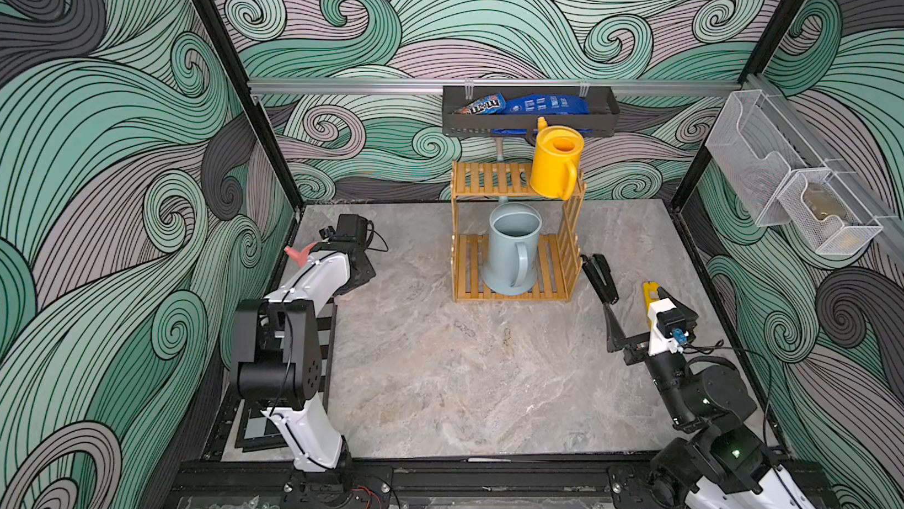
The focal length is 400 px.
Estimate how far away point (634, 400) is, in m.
0.854
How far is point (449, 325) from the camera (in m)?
0.972
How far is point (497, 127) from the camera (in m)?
0.916
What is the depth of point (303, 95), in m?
1.014
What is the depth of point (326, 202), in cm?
126.3
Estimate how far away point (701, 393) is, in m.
0.514
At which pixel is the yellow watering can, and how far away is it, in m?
(553, 174), 0.792 m
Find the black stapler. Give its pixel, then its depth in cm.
(598, 270), 105.4 cm
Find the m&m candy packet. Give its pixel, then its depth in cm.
(495, 105), 93.1 cm
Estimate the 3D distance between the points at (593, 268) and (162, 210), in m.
0.956
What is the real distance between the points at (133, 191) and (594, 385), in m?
0.951
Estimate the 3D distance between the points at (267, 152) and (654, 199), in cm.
114.6
